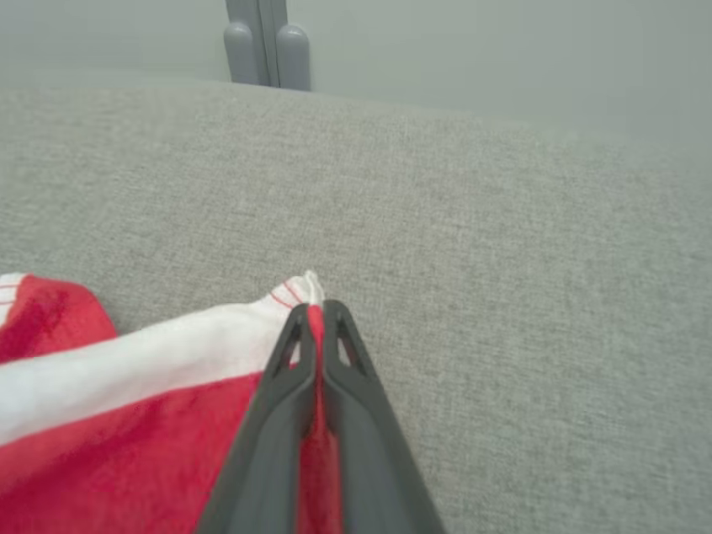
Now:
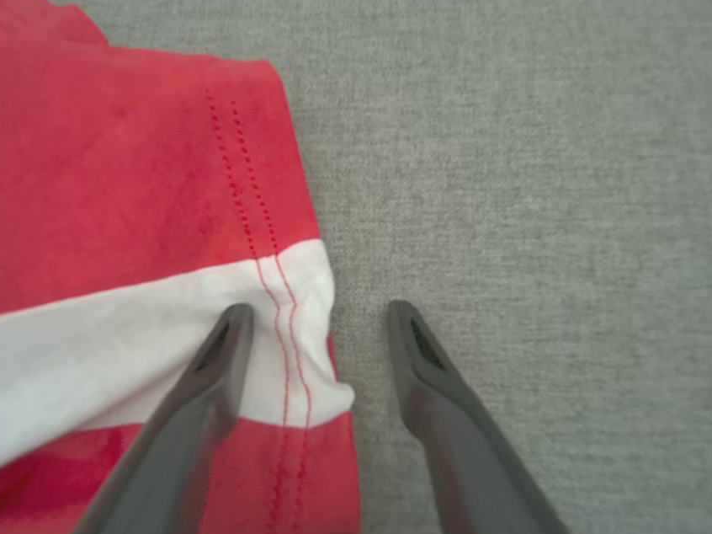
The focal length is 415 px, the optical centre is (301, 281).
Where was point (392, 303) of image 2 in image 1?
moved
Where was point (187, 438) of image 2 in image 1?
on the gripper
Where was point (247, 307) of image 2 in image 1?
moved
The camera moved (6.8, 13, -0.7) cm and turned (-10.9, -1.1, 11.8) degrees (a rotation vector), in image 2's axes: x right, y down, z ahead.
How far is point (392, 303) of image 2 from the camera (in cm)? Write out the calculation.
Same point in image 1: it moved, so can't triangulate
Estimated depth ≈ 9.5 cm
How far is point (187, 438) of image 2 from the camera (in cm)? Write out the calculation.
Same point in image 1: it moves with the camera, so can't triangulate
Estimated depth ≈ 7.0 cm
